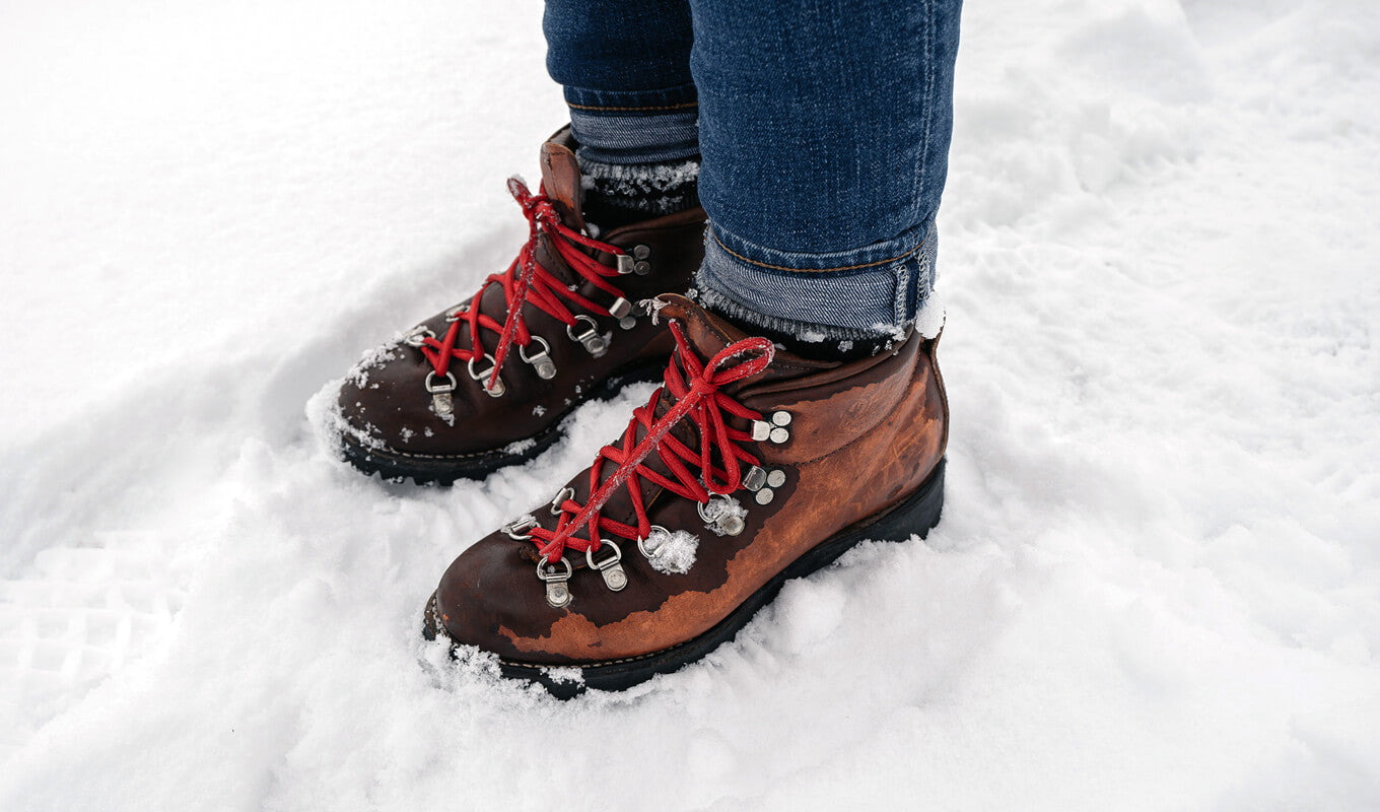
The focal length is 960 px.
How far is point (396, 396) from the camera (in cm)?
66.3
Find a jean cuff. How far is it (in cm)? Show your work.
Pixel: (821, 286)
Endpoints: (694, 283), (932, 286)
Size in the image = sqrt((932 - 694)^2 + (286 - 283)^2) = 238 px
Physical size: about 11.8 cm
Distance = focal length * physical size / size in the image = 960 * 11.8 / 238 = 47.6 cm
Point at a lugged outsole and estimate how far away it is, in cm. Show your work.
Pixel: (731, 624)
Endpoints: (510, 678), (942, 509)
Size in the image = sqrt((942 - 510)^2 + (678 - 509)^2) = 464 px
Physical size: about 27.6 cm
Distance = focal length * physical size / size in the image = 960 * 27.6 / 464 = 57.1 cm
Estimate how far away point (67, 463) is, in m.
0.710
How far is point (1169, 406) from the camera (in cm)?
70.1
